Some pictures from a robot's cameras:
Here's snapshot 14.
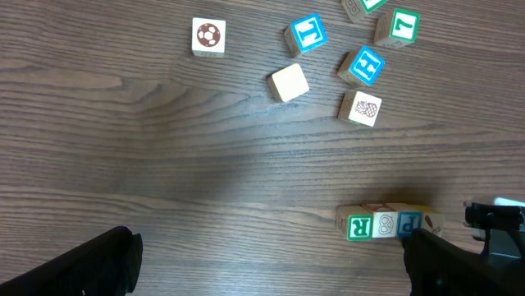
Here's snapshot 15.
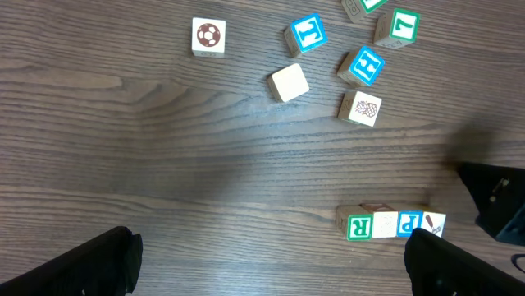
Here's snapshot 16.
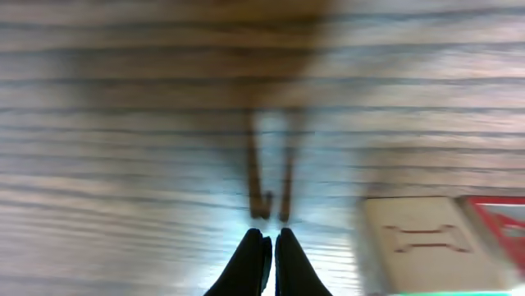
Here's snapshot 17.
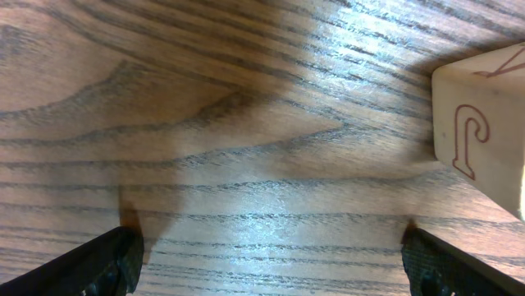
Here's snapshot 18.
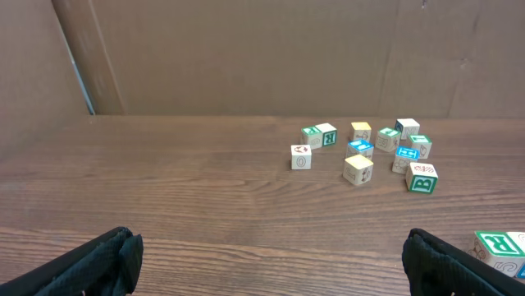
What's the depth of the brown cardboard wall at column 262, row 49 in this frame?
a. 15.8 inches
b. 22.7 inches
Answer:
b
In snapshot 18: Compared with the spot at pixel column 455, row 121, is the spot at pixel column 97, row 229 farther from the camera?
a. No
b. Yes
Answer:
a
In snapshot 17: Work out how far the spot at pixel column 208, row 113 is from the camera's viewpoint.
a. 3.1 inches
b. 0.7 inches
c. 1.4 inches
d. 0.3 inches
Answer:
a
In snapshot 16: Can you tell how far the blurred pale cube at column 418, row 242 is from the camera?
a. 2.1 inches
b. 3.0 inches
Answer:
b
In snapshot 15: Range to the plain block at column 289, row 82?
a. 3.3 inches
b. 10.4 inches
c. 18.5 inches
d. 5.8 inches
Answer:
b
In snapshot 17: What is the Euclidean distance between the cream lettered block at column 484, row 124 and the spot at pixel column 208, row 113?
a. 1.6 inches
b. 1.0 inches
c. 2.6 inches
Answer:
c
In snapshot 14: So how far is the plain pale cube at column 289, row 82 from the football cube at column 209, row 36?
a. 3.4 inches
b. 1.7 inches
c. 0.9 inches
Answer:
a
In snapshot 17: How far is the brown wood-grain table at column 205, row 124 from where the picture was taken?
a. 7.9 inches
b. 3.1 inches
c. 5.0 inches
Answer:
b
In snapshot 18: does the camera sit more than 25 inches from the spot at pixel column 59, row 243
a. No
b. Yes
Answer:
a
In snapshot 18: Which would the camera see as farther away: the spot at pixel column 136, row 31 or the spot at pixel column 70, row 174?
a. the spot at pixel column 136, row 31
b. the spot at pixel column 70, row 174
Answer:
a
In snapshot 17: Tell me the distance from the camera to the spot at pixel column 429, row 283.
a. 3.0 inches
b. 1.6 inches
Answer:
a
